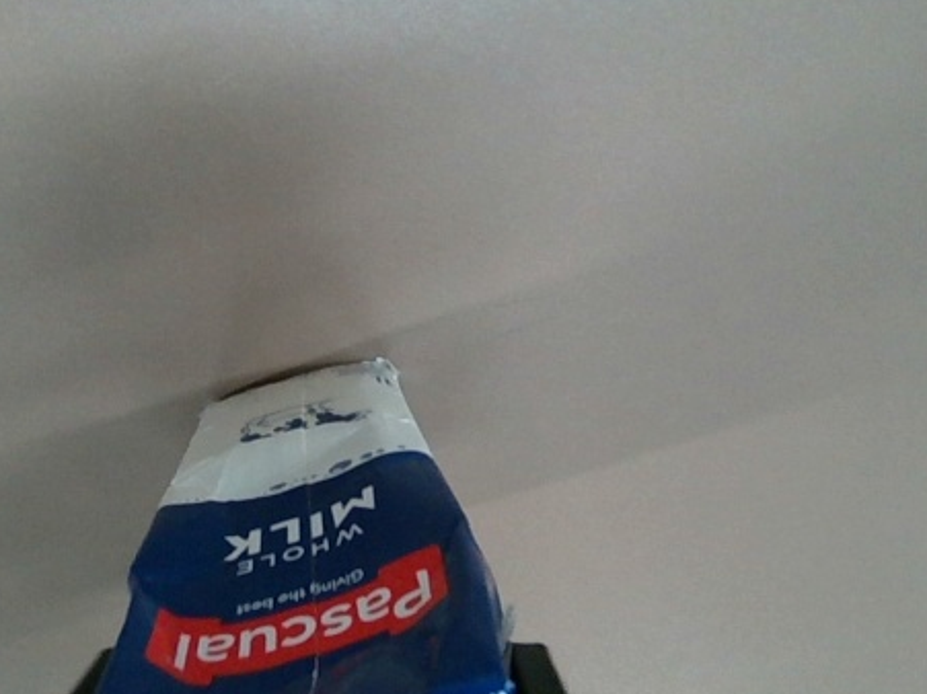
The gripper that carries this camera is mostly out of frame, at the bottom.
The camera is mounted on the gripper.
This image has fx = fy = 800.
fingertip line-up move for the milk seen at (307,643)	Left: 0.1 cm, then up: 2.1 cm.
